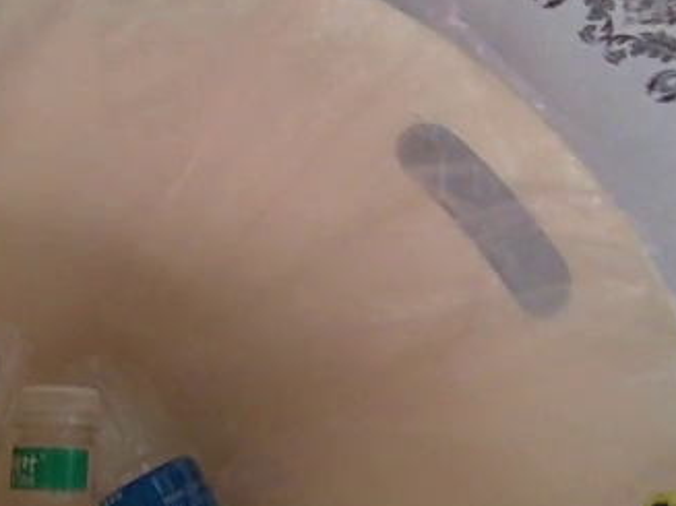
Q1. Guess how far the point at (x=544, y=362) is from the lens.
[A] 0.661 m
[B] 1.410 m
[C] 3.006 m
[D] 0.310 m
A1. D

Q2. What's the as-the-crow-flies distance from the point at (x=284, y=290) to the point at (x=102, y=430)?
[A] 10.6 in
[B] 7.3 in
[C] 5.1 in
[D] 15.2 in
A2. C

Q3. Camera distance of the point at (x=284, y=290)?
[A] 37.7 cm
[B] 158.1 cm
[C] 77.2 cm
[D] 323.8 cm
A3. A

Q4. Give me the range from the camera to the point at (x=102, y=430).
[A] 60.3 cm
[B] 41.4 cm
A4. B

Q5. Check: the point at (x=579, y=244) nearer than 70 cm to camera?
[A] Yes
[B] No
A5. A

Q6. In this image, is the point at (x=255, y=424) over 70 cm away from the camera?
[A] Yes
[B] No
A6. B

